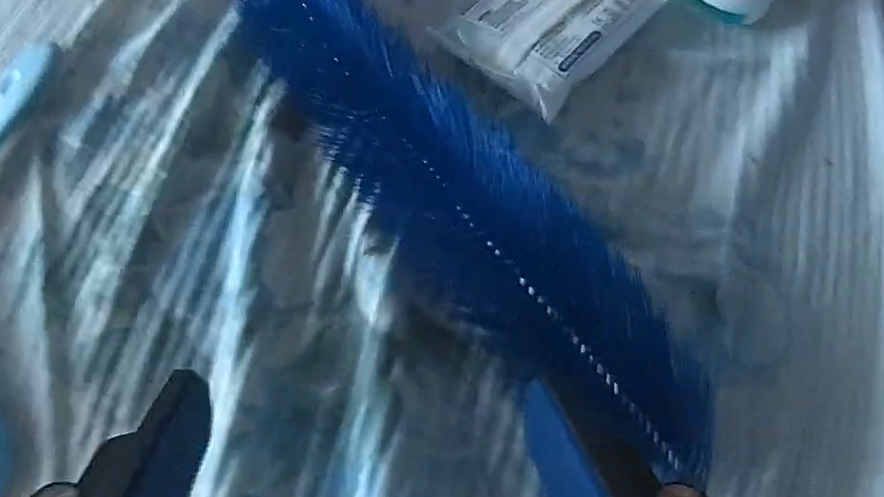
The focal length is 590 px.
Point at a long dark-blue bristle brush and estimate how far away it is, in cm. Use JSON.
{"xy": [484, 230], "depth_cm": 21.3}
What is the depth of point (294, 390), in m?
0.21
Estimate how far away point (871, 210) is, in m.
0.20
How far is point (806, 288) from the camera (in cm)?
19.5
